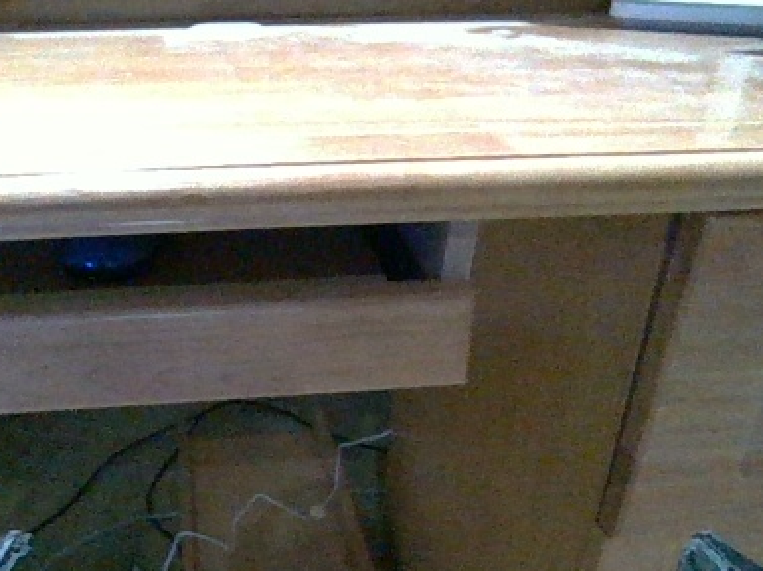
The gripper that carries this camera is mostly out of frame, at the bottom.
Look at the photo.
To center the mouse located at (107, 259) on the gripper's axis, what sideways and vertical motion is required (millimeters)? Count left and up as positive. [+89, -56]
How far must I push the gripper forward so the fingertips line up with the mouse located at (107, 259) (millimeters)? 255
